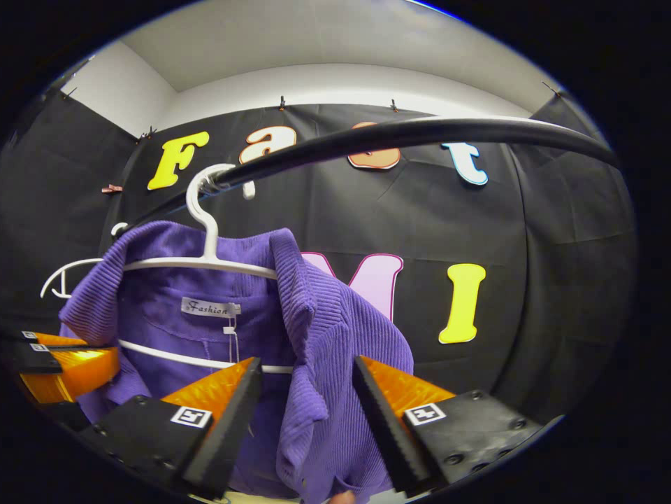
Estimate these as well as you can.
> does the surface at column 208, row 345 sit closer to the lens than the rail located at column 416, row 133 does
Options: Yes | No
No
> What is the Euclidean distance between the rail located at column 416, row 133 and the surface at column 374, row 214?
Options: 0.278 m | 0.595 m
0.595 m
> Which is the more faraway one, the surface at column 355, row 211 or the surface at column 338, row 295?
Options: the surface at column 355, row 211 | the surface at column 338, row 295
the surface at column 355, row 211
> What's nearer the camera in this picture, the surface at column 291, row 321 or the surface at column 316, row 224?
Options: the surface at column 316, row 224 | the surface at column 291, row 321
the surface at column 291, row 321
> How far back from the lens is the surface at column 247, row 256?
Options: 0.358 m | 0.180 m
0.180 m
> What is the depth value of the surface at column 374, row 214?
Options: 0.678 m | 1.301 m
0.678 m
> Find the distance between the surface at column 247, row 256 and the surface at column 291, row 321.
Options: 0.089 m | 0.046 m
0.089 m
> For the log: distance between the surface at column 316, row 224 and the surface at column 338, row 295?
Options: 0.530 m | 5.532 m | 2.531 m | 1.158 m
0.530 m
